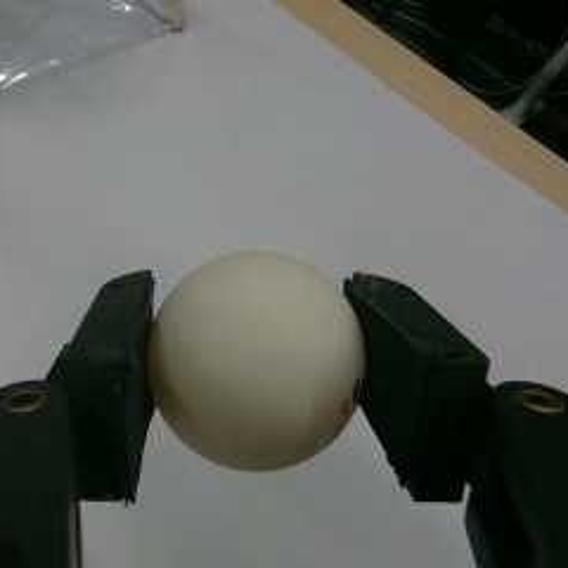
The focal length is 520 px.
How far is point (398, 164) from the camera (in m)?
0.332
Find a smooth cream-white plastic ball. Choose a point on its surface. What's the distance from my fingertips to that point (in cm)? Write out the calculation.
Where the fingertips would meet: at (250, 313), depth ≈ 11.2 cm
Smooth cream-white plastic ball: at (256, 339), depth ≈ 8.1 cm
Forward = object depth - fingertip depth = 8.1 - 11.2 = -3.1 cm
Right of the fingertips ≈ -0.1 cm
Down from the fingertips ≈ 0.2 cm
Distance = √(forward² + right² + down²) = √((-3.1)² + (-0.1)² + 0.2²) = 3.1 cm
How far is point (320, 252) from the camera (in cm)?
28.1
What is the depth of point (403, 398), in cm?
7.7
